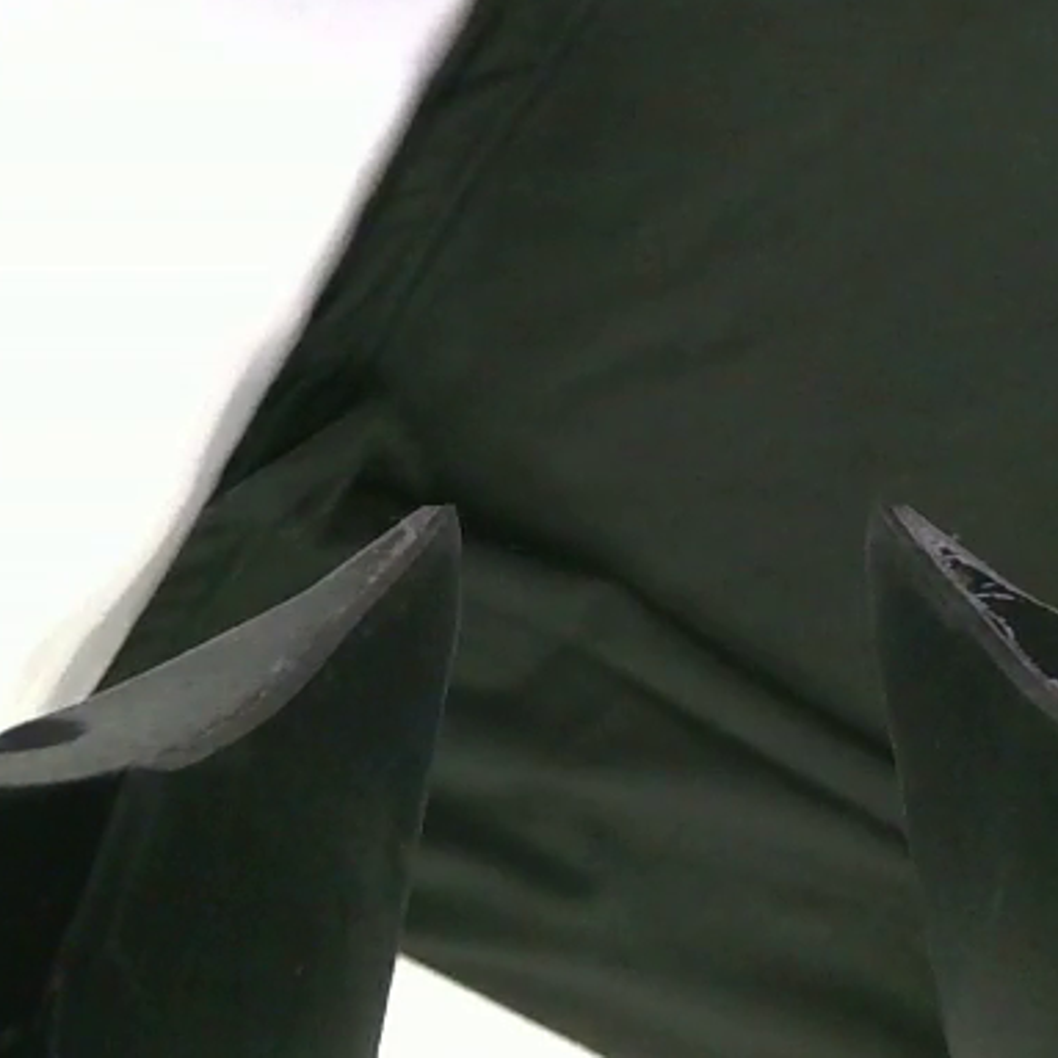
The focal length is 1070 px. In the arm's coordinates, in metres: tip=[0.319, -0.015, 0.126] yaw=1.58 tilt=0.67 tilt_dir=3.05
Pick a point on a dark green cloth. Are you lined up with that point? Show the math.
Dark green cloth: pixel (896, 133)
Where the gripper would land, going straight down: (624, 367)
Error right in the image ~ 0.066 m
Error up in the image ~ 0.055 m
Image right, in the arm's axes = (cos(yaw), sin(yaw)) = (cos(1.58), sin(1.58)) = (-0.009, 1.000)
Image up, in the arm's axes = (-sin(yaw), cos(yaw)) = (-1.000, -0.009)
Move = error right * image right + error up * image up = 0.066 * (-0.009, 1.000) + 0.055 * (-1.000, -0.009) = (-0.056, 0.066) m
Goal = tip + move = (0.319, -0.015) + (-0.056, 0.066) = (0.263, 0.051) m
Distance to move = sqrt((-0.056)**2 + 0.066**2) = 0.087 m
Lined up (within 0.02 m)? 0.087 >= 0.02, so no
